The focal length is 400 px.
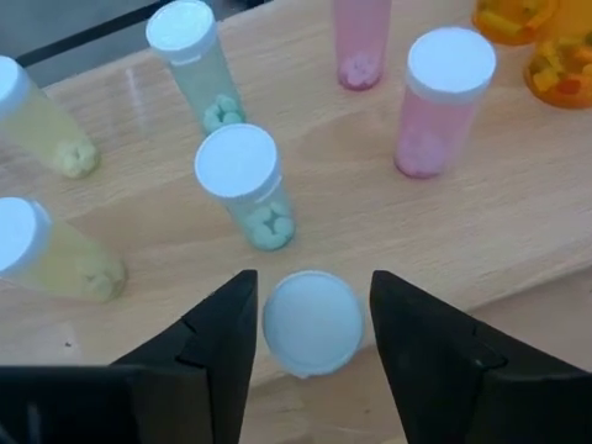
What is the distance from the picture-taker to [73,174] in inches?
7.88

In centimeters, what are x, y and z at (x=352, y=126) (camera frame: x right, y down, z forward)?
(2.7, -4.6, 19.6)

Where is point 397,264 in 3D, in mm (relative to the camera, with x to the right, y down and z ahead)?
(42, 18, 170)

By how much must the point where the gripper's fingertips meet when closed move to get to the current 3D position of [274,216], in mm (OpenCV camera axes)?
(-13, -22, 47)

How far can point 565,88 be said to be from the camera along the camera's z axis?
18.2 centimetres

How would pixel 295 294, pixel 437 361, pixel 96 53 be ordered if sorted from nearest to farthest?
pixel 437 361 → pixel 295 294 → pixel 96 53

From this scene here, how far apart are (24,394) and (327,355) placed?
0.232 ft

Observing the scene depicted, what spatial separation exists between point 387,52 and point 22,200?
0.592 feet

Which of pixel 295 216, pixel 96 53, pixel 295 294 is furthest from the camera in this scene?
pixel 96 53

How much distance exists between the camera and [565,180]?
176mm

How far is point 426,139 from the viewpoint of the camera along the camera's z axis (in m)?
0.155

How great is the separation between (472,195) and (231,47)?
0.150 meters

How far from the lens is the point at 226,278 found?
175 millimetres

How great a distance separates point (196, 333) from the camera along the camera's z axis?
0.070 meters

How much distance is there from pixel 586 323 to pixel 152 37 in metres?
0.230

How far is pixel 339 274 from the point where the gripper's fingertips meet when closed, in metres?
0.062

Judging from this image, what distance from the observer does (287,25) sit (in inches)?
8.84

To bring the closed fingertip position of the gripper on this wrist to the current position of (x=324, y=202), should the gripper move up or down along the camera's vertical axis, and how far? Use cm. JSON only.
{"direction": "up", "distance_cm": 2.9}

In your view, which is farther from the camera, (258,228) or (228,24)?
(228,24)

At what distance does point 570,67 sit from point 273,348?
0.575 ft

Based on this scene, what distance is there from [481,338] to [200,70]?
0.139m

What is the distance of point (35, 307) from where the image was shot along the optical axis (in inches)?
7.03

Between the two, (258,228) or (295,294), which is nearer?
(295,294)

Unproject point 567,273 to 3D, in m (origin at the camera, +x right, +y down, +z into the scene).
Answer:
(0.108, 0.020, 0.163)

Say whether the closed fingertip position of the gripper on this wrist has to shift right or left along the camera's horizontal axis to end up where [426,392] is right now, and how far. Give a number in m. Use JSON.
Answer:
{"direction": "right", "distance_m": 0.019}

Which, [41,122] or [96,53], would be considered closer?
[41,122]

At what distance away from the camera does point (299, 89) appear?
20.8 cm
